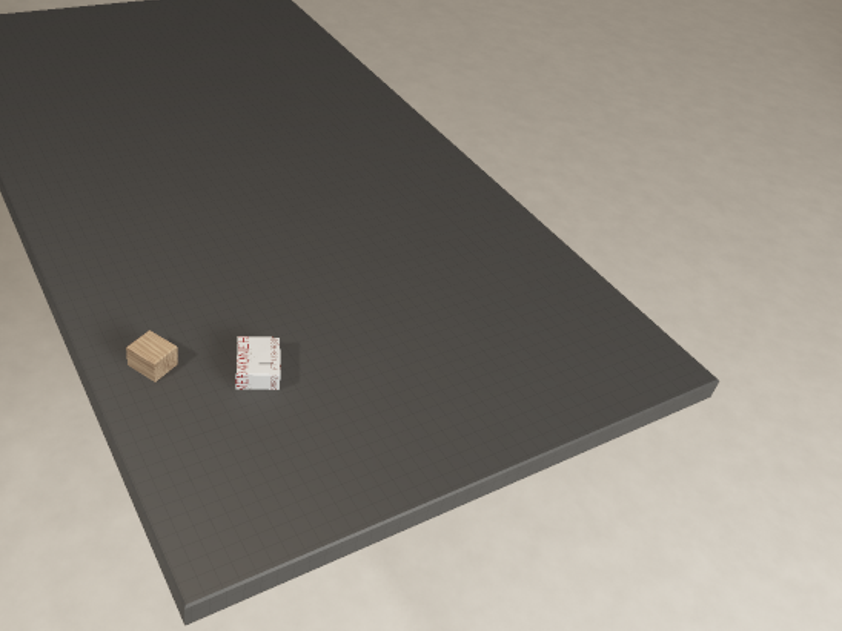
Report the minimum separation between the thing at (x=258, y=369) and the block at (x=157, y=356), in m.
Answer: 0.06 m.
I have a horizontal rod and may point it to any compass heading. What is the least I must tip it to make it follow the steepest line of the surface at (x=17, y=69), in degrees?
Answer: 0 deg.
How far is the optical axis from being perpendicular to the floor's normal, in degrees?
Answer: 41 deg.
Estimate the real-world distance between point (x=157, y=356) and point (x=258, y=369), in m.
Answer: 0.10 m.
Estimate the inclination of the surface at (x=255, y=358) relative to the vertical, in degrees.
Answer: 90 deg.
